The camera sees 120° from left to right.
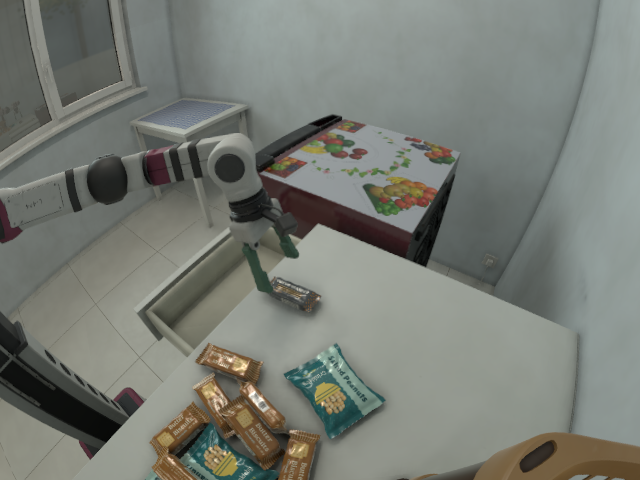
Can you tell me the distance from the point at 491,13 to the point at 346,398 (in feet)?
4.799

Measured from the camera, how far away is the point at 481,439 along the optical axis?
0.374 m

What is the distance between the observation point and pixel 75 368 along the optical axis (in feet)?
4.110

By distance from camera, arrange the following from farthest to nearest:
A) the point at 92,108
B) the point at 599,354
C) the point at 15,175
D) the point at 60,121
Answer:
the point at 92,108
the point at 60,121
the point at 15,175
the point at 599,354

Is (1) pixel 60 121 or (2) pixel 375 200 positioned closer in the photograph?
(2) pixel 375 200

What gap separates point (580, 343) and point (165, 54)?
2.922m

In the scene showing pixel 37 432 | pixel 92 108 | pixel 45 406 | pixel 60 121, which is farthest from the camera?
pixel 92 108

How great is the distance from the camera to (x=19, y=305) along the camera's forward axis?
150.4cm

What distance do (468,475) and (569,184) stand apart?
117.6 cm

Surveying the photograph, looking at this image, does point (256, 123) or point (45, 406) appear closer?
point (45, 406)

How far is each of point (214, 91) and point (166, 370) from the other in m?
1.946

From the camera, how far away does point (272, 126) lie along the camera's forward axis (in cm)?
197.3

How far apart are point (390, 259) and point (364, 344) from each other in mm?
226

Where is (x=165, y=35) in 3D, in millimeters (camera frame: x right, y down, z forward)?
(-1243, -1646, 1851)

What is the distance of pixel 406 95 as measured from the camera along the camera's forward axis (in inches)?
53.90

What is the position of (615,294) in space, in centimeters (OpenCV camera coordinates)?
(58.8, 10.8, 39.7)

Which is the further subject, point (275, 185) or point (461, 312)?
point (275, 185)

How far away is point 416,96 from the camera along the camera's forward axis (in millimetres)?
1344

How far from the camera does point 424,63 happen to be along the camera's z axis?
1216 millimetres

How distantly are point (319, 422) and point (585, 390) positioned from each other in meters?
0.503

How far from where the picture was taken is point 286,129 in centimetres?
192.5

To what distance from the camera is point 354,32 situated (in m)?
1.290

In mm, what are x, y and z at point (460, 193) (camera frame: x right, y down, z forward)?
(761, -252, 1523)
